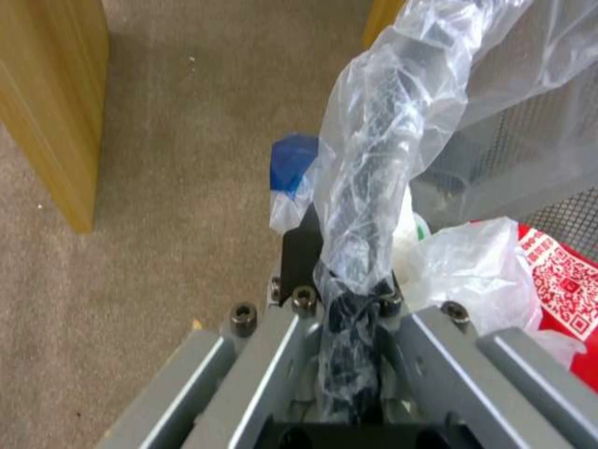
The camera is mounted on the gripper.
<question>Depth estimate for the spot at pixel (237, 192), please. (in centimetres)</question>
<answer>61.8</answer>
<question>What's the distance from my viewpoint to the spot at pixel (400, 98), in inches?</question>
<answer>4.2</answer>
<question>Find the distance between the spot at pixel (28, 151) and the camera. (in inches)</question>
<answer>14.8</answer>
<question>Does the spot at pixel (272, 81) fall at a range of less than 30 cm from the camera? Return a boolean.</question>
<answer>False</answer>
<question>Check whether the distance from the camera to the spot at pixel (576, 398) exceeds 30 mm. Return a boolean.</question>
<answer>True</answer>
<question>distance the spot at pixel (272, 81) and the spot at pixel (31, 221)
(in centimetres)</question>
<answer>53.2</answer>
